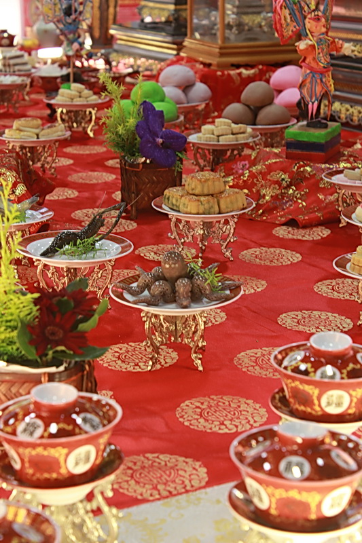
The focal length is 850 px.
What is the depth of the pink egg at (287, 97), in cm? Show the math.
Edges: (275, 98), (299, 98)
Physical size ≈ 18.1 cm
Apparent size = 299 − 275 = 24 px
Depth = focal length × physical size / apparent size = 850 × 18.1 / 24 = 641.0 cm
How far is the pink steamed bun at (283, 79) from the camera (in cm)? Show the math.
Edges: (269, 79), (300, 79)
Physical size ≈ 23.8 cm
Apparent size = 300 − 269 = 31 px
Depth = focal length × physical size / apparent size = 850 × 23.8 / 31 = 652.6 cm
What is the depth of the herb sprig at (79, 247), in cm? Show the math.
Edges: (58, 254), (100, 245)
Physical size ≈ 15.3 cm
Apparent size = √((100 − 58)² + (254 − 245)²) = 43 px
Depth = focal length × physical size / apparent size = 850 × 15.3 / 43 = 302.4 cm
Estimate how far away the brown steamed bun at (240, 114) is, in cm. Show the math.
Edges: (224, 108), (254, 123)
Physical size ≈ 20.7 cm
Apparent size = √((254 − 224)² + (123 − 108)²) = 34 px
Depth = focal length × physical size / apparent size = 850 × 20.7 / 34 = 517.5 cm
